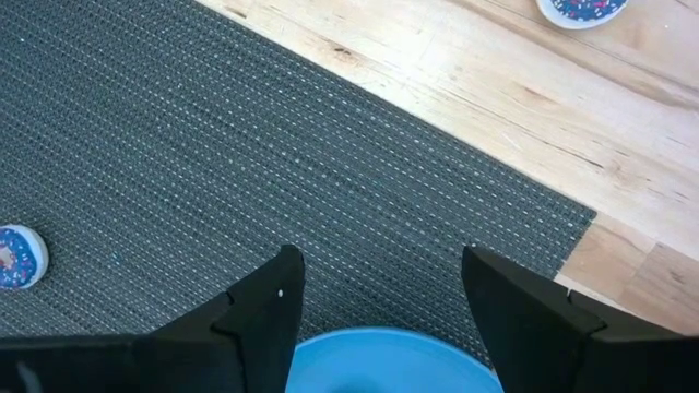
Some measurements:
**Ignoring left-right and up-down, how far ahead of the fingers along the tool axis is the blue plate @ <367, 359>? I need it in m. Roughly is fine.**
Approx. 0.08 m.

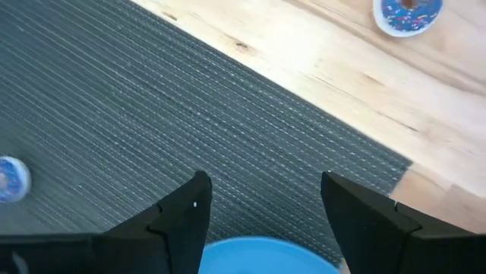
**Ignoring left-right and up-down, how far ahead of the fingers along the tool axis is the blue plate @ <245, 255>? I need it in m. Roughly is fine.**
Approx. 0.08 m.

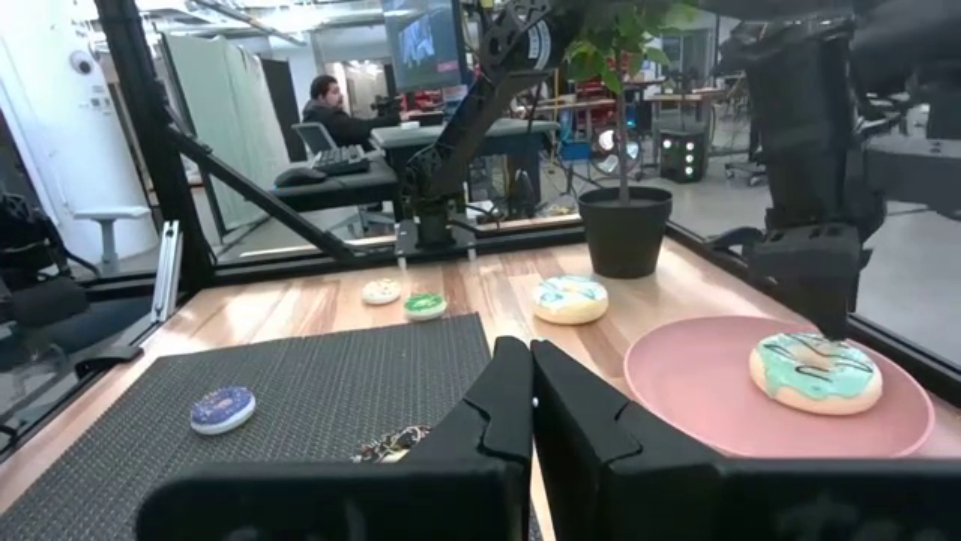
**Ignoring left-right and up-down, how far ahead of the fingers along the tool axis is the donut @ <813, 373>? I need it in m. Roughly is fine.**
Approx. 0.20 m.

